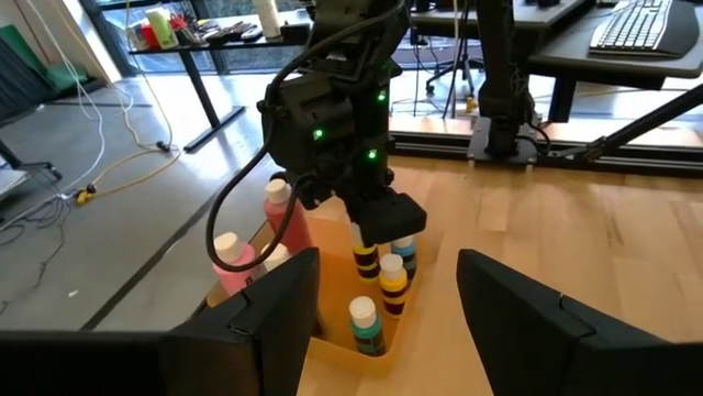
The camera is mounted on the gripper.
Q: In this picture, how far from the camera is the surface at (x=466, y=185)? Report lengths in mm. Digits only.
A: 670
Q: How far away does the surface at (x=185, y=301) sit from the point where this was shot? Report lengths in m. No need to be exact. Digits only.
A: 1.64
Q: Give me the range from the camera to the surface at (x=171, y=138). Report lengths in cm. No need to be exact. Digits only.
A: 307
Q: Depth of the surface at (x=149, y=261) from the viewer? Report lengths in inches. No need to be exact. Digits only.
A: 74
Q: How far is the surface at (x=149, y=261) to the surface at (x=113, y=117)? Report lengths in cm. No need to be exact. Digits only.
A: 254
